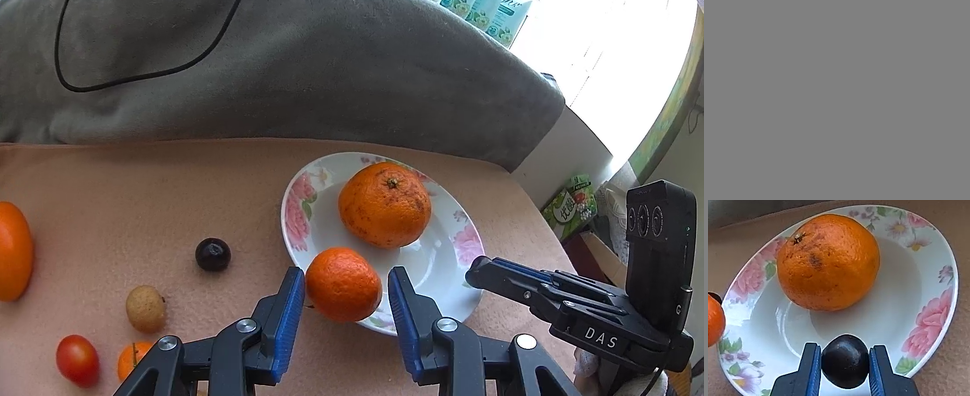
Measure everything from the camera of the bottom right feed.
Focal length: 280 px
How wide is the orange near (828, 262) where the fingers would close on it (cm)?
7.0 cm
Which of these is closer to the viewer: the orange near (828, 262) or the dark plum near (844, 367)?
the dark plum
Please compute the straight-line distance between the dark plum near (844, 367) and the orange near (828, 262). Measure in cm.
7.5 cm
